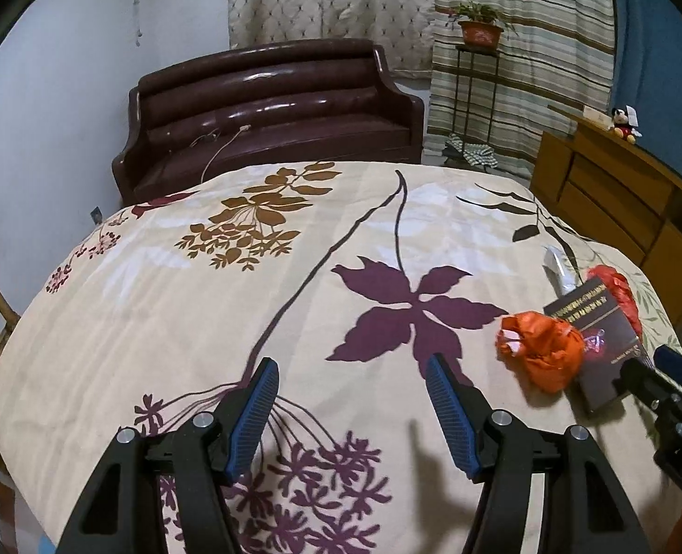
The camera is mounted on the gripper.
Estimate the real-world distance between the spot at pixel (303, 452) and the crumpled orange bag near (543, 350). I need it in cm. 14.3
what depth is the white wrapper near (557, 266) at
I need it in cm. 20.0
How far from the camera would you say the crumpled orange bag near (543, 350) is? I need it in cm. 12.9
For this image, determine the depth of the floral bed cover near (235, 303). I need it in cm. 20.4
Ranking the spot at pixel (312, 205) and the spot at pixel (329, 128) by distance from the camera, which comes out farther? spot at pixel (329, 128)
